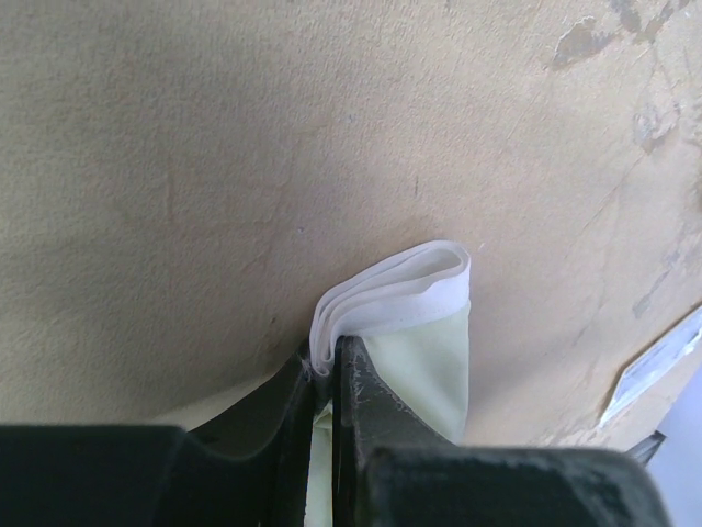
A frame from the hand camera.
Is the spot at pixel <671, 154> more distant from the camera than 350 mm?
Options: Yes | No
No
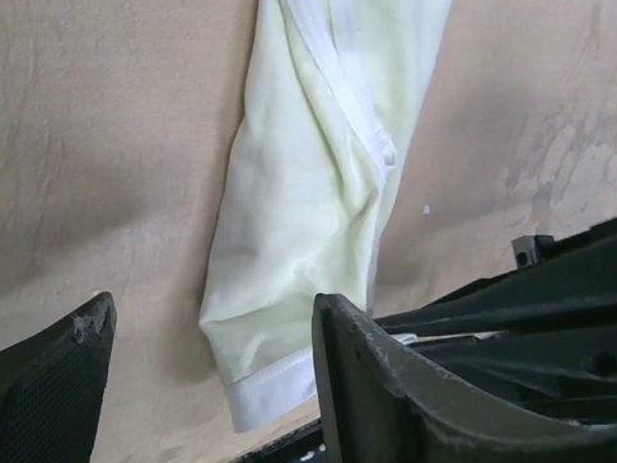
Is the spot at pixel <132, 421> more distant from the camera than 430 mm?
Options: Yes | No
No
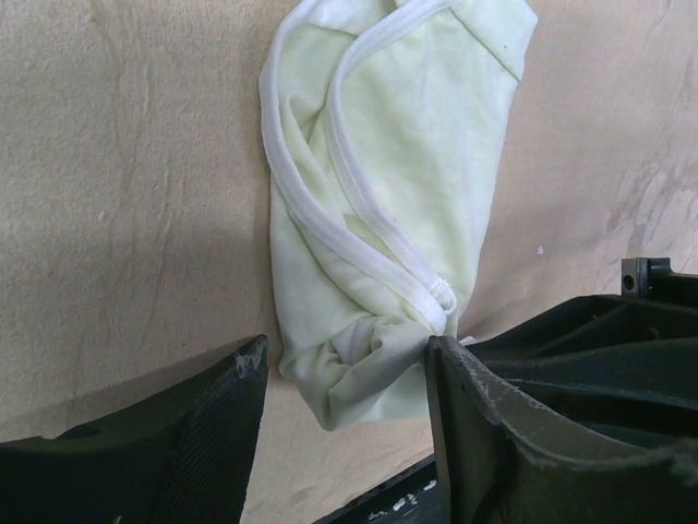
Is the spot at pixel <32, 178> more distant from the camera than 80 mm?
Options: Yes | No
Yes
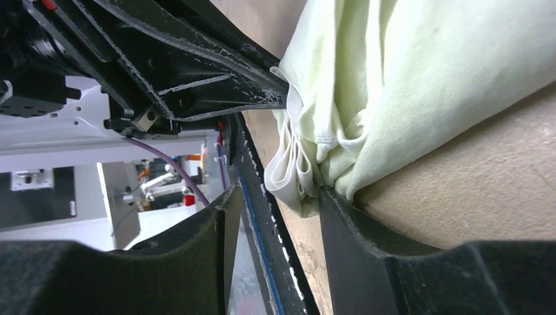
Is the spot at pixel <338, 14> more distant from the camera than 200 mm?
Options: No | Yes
No
